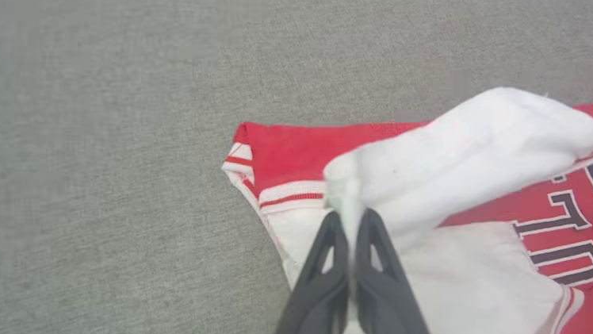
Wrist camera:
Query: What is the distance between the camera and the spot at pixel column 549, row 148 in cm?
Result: 14.7 centimeters
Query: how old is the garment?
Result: The photo can't tell me how old it is.
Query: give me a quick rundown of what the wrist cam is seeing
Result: A red and white garment lies crumpled on a grey, fabric-like surface. Two dark gripper fingers reach in from the bottom edge, right at a bunched-up white part of the cloth. Part of some dark lettering shows on the right side.
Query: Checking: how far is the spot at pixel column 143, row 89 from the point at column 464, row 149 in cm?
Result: 20.4 centimeters
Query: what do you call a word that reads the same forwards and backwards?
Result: It's called a palindrome, like "level".
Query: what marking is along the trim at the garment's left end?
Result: red and white stripes
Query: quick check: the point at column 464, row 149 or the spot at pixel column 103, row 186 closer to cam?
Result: The point at column 464, row 149
